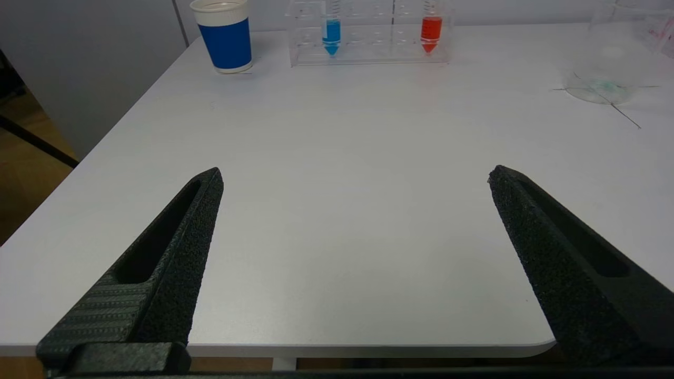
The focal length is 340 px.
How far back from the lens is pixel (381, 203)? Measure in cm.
29.3 cm
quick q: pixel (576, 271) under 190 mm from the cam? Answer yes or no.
yes
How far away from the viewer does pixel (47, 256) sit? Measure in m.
0.267 m
